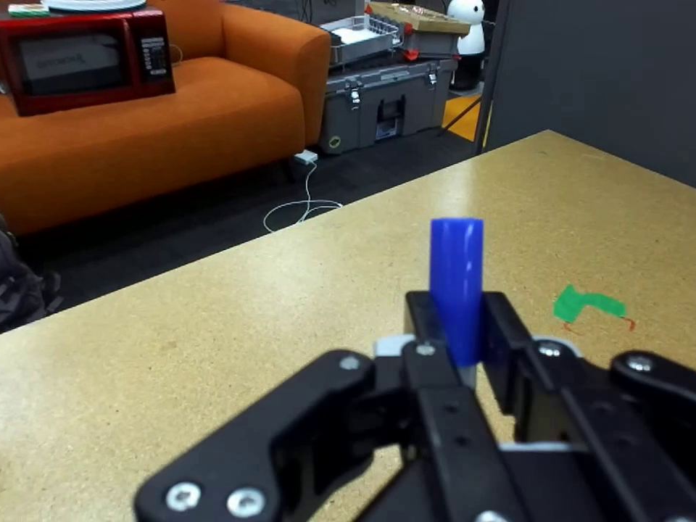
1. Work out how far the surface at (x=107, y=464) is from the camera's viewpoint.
38.9 centimetres
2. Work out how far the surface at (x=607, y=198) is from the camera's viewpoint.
71.8 centimetres
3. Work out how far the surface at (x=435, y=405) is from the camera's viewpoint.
9.7 centimetres
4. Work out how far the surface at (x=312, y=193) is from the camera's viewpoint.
224.1 centimetres
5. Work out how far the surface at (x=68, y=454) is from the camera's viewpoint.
39.4 centimetres
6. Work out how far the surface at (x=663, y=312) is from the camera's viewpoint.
53.2 centimetres
